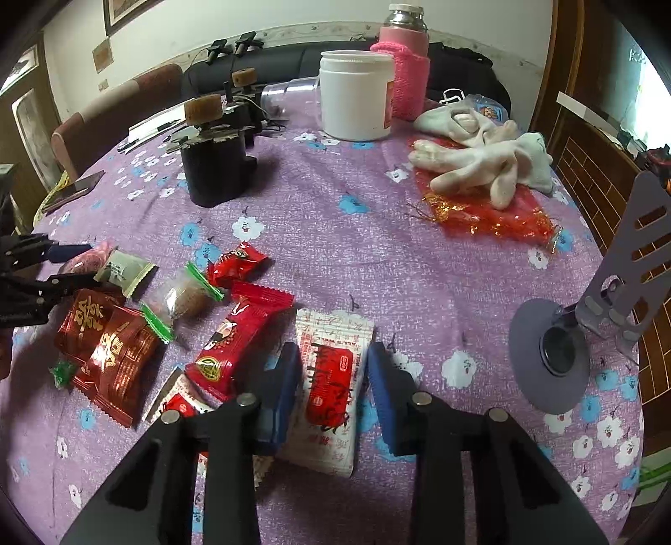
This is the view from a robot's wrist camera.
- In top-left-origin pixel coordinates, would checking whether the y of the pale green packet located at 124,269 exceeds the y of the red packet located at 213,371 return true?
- no
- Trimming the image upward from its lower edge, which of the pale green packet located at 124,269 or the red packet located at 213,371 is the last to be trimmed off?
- the pale green packet
